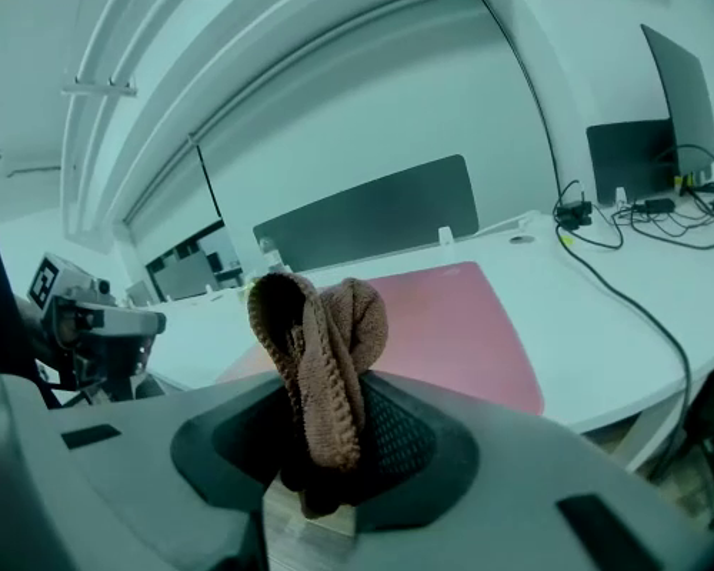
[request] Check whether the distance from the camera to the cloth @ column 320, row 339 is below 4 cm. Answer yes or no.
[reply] No
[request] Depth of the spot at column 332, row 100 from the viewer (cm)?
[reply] Approx. 76.0 cm
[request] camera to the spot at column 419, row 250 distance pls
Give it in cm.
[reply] Approx. 68.2 cm
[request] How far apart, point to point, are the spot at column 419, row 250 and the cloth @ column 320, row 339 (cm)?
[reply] Approx. 64.6 cm
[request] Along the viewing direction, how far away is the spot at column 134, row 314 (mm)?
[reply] Approx. 160 mm
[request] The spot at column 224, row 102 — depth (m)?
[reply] Approx. 0.832 m
